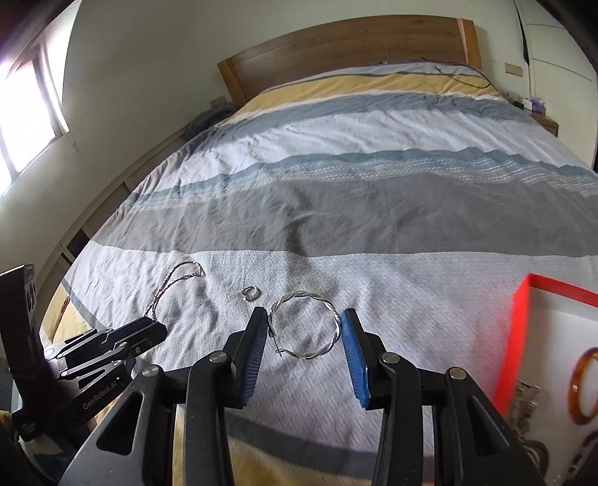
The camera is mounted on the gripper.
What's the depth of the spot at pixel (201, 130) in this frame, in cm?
Roughly 147.2cm
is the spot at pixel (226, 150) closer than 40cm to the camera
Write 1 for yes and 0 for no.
0
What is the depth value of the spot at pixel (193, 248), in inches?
Roughly 13.3in
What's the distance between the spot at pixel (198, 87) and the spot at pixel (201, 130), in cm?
Roughly 48.5cm
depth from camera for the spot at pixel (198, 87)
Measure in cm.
Roughly 143.1cm
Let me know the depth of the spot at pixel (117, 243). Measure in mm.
Roughly 478mm
